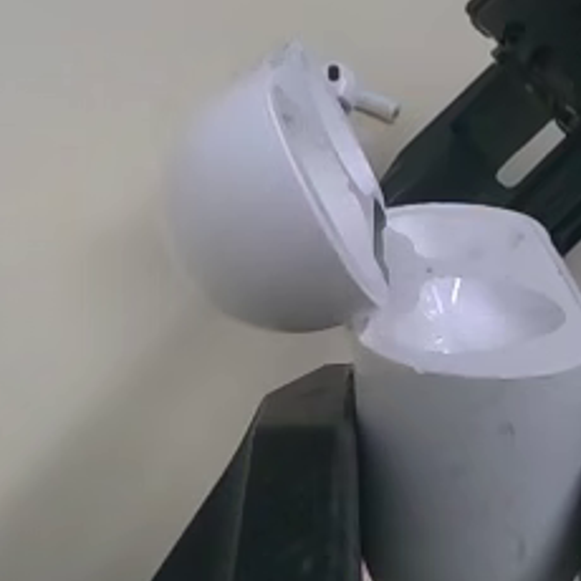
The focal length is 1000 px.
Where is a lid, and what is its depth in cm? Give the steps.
Location: (274, 200)
Edge pixels: (233, 83), (313, 328)
Size in the image = √((313 − 233)² + (328 − 83)²) = 258 px
Physical size ≈ 2.1 cm
Depth = focal length × physical size / size in the image = 1000 × 2.1 / 258 = 8.1 cm
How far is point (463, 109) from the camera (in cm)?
22.6
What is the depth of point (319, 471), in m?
0.075
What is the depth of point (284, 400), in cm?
8.6
